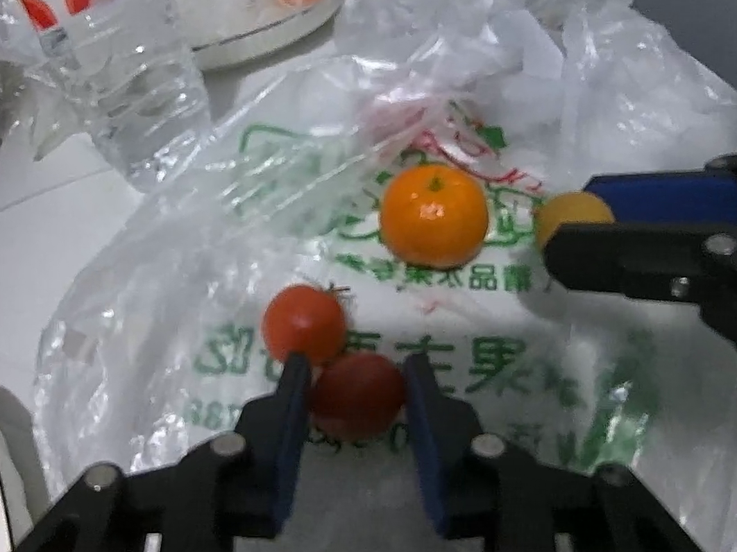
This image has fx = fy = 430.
Prompt: From this photo, how wide is the glossy red tomato at (359,392)? Roughly is fine.
Response: Around 1 inch

Prompt: Which is further into the scene, the glossy red tomato at (359,392) or the orange at (432,208)?
Response: The orange

Prompt: Quick one: is the orange at (432,208) under 3 inches wide? Yes or no?
Response: Yes

